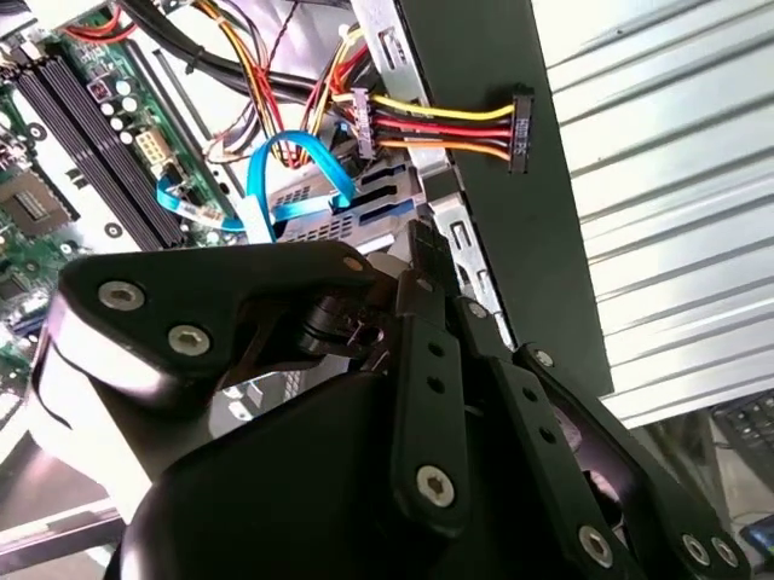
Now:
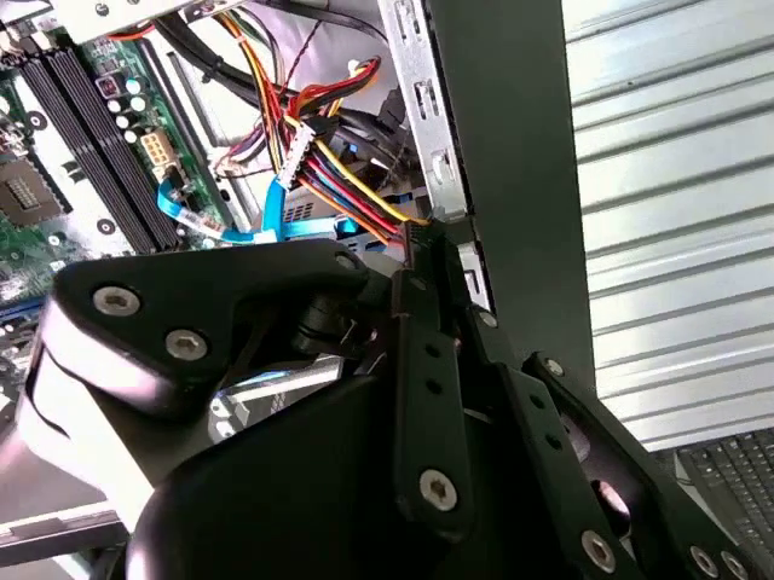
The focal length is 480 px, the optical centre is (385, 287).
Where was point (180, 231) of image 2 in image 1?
[184, 227]
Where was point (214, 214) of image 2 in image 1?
[215, 207]
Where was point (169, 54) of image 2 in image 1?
[156, 53]
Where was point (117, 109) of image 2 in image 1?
[111, 112]
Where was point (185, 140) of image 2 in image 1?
[179, 136]
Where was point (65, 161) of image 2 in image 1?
[68, 169]
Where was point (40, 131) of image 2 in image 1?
[41, 141]
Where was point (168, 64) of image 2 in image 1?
[155, 62]
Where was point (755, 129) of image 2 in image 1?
[757, 65]
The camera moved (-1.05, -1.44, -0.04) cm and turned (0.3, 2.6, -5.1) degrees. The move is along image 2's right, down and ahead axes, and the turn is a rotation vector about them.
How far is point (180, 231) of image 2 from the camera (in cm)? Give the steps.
Same point in image 1: (184, 227)
Lens distortion: small
Corrected for the turn = (184, 227) rotated by (-0.3, -2.6, 5.1) degrees = (164, 209)
Shift in y = 209 − 231 = -22 px
Pixels from centre = 209 − 287 = -78 px
Depth = (focal length × move down − pixels from centre × move ahead) ÷ shift = (480 × (-1.44) − (-78) × (-0.04)) ÷ (-22) = (-691.2 − 3.12) ÷ (-22) = -694.32 ÷ (-22) = 31.6 cm
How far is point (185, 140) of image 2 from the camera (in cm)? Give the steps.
Same point in image 1: (179, 136)
Lens distortion: small
Corrected for the turn = (179, 136) rotated by (-0.3, -2.6, 5.1) degrees = (168, 117)
Shift in y = 117 − 140 = -23 px
Pixels from centre = 117 − 287 = -170 px
Depth = (focal length × move down − pixels from centre × move ahead) ÷ shift = (480 × (-1.44) − (-170) × (-0.04)) ÷ (-23) = (-691.2 − 6.8) ÷ (-23) = -698 ÷ (-23) = 30.3 cm
